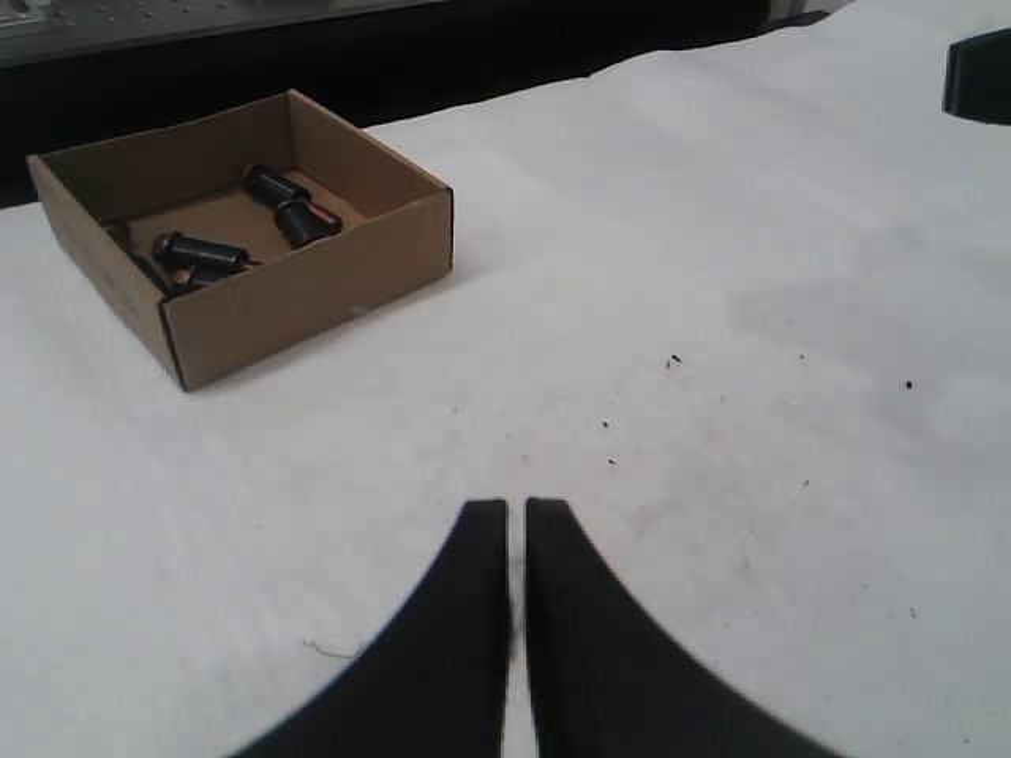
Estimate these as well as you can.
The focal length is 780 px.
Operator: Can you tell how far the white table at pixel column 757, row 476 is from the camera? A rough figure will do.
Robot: approximately 32 cm
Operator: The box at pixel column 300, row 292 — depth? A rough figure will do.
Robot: approximately 35 cm
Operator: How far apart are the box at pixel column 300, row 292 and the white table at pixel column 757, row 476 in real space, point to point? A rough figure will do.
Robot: approximately 21 cm
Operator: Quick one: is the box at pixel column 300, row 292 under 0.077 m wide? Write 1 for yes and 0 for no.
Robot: 0
